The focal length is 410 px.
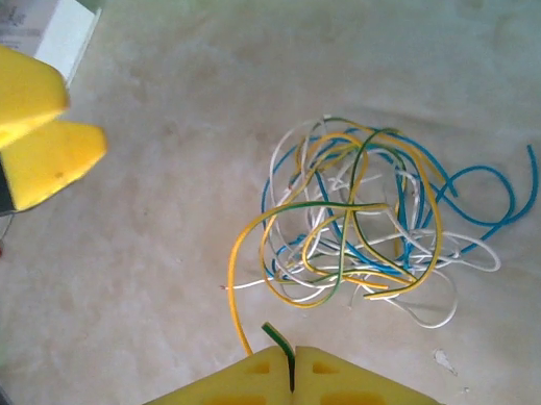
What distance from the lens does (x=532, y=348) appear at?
0.523ft

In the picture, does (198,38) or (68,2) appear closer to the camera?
(198,38)

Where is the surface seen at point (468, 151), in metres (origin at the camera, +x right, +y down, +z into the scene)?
(0.097, -0.025, 0.196)

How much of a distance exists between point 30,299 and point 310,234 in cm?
29.7

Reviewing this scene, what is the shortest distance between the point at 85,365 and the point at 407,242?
25.7 cm

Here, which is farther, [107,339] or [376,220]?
[107,339]

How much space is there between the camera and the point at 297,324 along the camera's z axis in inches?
8.69

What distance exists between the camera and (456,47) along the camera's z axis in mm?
215

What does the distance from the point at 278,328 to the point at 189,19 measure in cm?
27.5

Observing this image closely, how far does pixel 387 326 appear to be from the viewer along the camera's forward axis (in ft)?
0.64

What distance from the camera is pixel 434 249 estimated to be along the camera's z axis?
18.9 cm

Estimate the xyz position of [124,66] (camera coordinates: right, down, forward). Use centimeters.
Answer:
(-13.9, -13.0, 39.8)

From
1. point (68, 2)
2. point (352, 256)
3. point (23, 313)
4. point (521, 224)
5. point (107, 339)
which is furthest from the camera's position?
point (68, 2)

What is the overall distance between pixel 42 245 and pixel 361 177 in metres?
0.32

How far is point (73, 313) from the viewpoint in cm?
33.4

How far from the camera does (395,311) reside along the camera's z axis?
194 millimetres

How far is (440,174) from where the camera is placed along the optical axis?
0.20 metres
